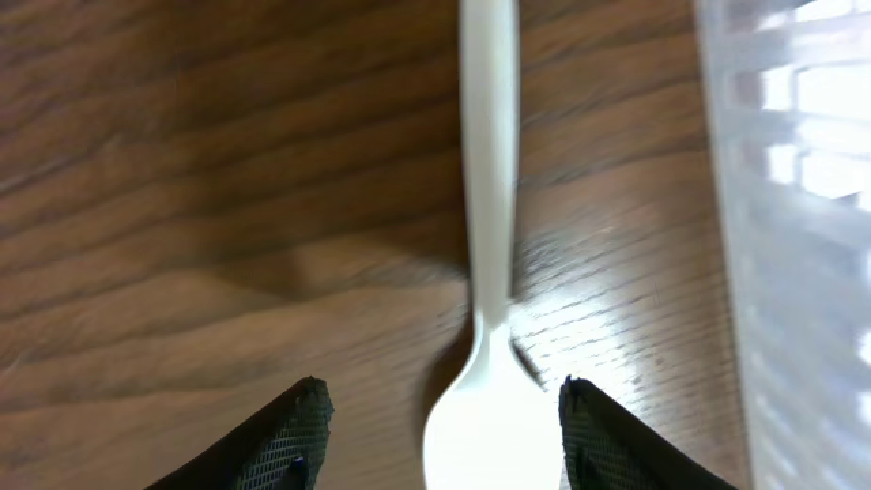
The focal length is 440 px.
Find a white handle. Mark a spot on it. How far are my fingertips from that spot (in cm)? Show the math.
Where the fingertips would meet: at (434, 402), depth ≈ 9.5 cm
White handle: at (487, 29), depth ≈ 9.5 cm
Ahead = object depth - fingertip depth = 9.5 - 9.5 = 0.0 cm
Right of the fingertips ≈ 1.1 cm
Down from the fingertips ≈ -8.0 cm
Straight-line distance = √(ahead² + right² + down²) = √(0.0² + 1.1² + (-8.0)²) = 8.1 cm
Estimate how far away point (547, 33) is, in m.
0.095
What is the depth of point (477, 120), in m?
0.101
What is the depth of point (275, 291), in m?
0.115
